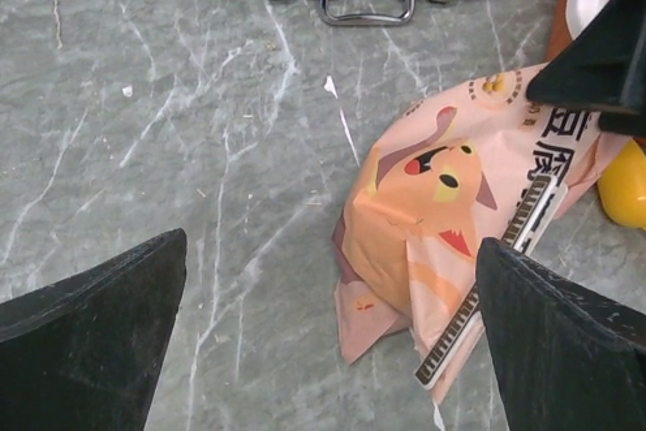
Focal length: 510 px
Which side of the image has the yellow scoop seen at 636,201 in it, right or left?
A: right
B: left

A

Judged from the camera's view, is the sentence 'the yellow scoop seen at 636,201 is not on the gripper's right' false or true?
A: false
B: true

A

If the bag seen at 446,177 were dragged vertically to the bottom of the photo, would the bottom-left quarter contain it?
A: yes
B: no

B

